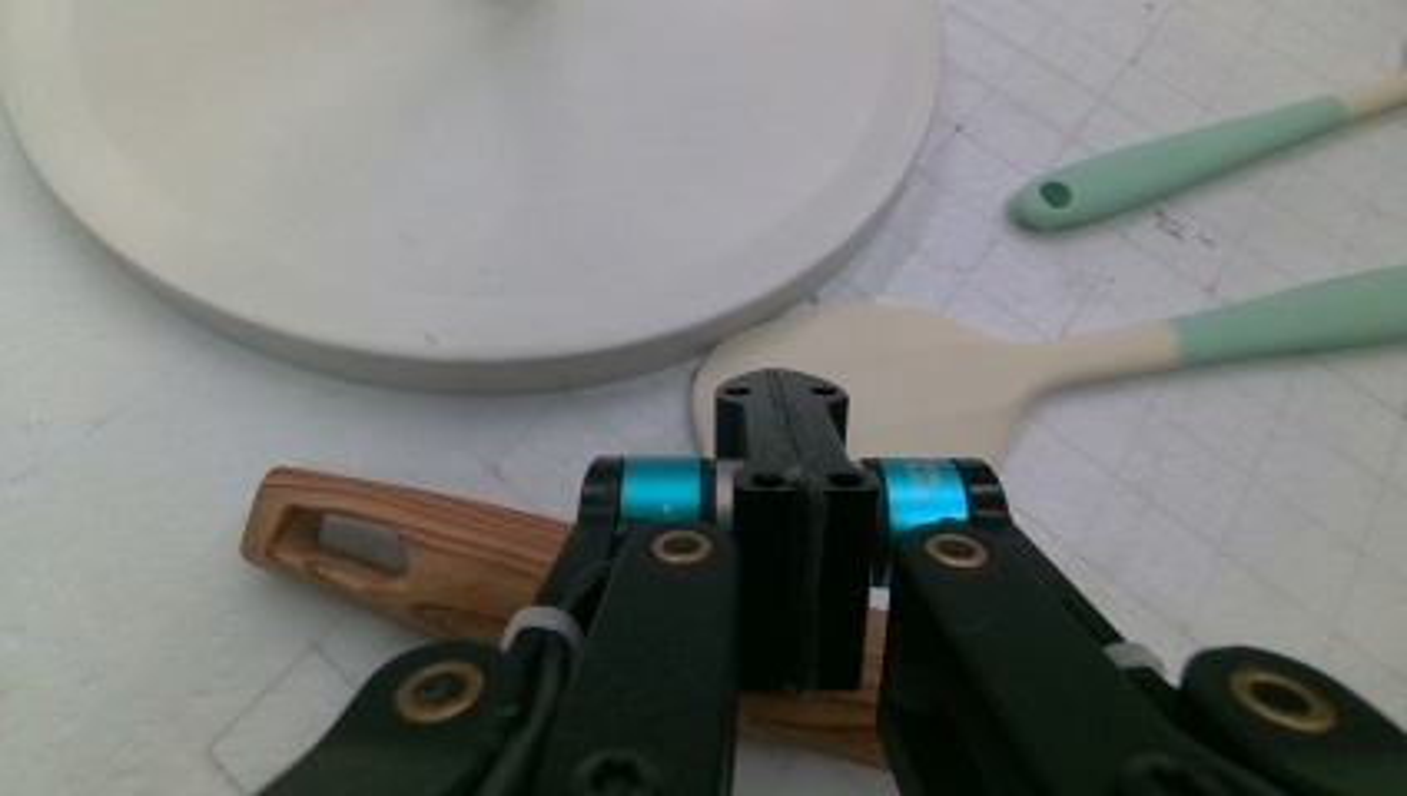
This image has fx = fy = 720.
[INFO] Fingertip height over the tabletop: 23 mm
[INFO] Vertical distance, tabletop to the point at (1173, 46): 0 mm
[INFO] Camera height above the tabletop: 127 mm
